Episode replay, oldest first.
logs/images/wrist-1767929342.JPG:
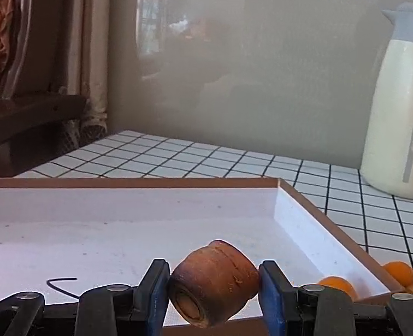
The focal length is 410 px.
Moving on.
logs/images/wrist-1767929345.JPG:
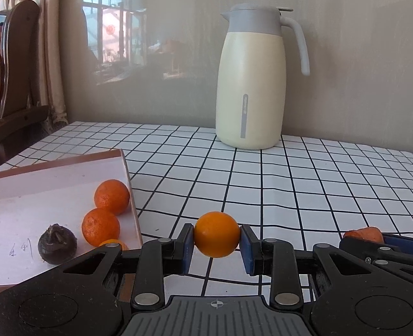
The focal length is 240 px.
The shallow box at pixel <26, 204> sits 264 mm from the camera.
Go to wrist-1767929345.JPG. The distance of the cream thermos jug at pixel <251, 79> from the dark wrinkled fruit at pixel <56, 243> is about 363 mm.
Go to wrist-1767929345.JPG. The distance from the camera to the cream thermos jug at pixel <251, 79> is 380 mm.
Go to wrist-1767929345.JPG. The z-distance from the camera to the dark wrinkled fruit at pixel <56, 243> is 183 mm.
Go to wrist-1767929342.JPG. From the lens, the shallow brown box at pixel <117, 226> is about 379 mm away.
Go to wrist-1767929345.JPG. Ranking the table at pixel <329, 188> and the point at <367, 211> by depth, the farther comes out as the table at pixel <329, 188>.
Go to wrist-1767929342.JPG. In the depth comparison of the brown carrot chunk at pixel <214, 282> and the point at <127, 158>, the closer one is the brown carrot chunk at pixel <214, 282>.
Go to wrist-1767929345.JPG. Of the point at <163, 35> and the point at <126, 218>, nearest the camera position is the point at <126, 218>.
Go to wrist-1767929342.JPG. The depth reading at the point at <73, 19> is 699 mm.
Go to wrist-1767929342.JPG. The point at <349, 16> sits 609 mm from the camera.
